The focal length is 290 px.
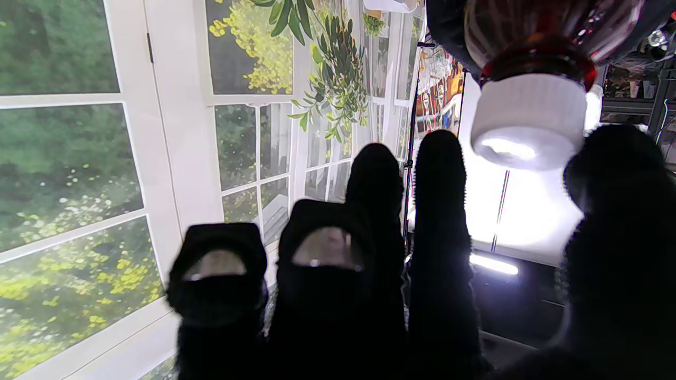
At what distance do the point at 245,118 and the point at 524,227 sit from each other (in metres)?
3.236

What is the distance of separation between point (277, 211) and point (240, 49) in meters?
0.371

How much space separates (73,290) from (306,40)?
1.976ft

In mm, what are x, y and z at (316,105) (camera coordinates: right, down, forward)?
(-72, -210, 733)

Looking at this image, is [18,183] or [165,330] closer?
[18,183]

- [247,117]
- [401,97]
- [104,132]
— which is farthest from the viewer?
[401,97]

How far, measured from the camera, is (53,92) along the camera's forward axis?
325 millimetres

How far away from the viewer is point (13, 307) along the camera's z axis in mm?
342

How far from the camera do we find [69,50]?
32.8cm

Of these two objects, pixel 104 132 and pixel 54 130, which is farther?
pixel 104 132

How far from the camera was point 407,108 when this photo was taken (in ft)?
4.297

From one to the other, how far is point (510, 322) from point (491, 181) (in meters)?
1.490

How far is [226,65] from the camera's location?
19.36 inches

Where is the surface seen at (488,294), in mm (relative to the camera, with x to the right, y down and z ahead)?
(1615, 1206, 3253)

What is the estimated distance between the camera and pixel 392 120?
1.204 meters

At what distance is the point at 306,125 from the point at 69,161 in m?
0.460

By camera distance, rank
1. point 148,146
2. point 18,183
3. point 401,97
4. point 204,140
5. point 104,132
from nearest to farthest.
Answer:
point 18,183 < point 104,132 < point 148,146 < point 204,140 < point 401,97

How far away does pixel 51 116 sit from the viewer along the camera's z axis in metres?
0.329

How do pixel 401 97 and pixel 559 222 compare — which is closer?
pixel 401 97

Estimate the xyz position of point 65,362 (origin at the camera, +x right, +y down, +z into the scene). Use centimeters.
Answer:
(-40.1, 25.0, 40.4)

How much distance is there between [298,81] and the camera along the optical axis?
2.141 ft

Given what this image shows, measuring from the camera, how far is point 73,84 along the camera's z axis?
1.108 feet

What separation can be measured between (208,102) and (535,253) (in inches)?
138.41
